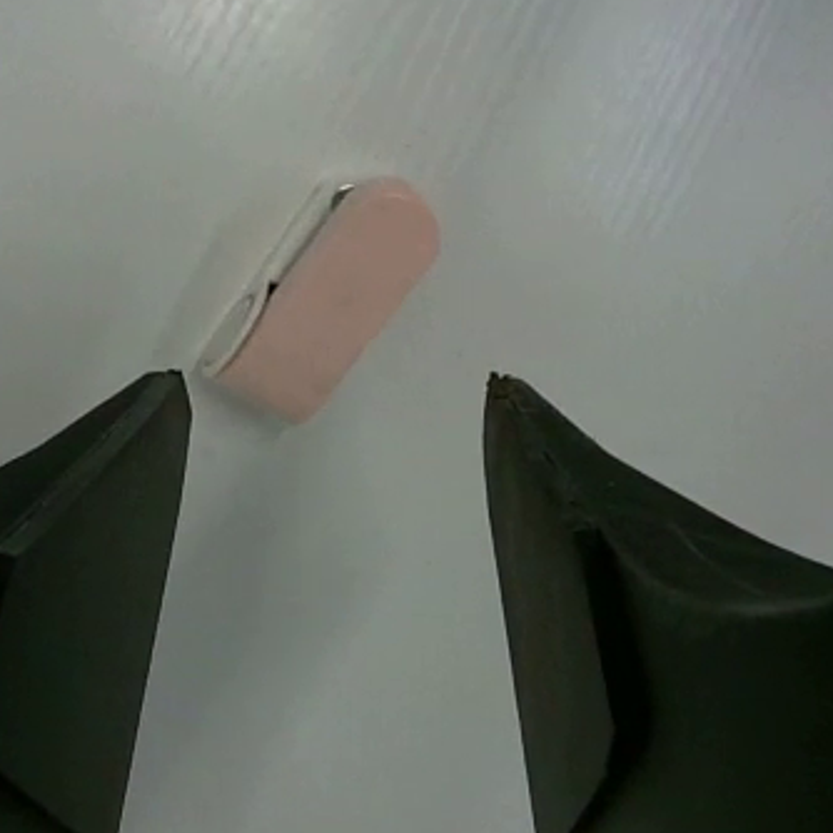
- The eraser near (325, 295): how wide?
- 35 mm, roughly.
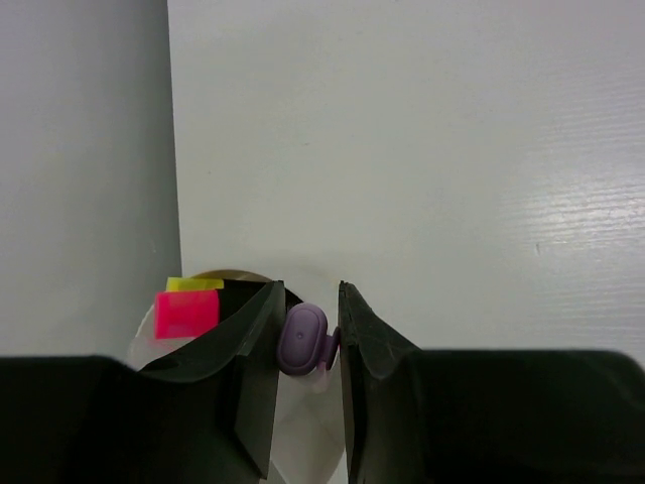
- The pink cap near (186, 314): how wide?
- 33 mm, roughly.
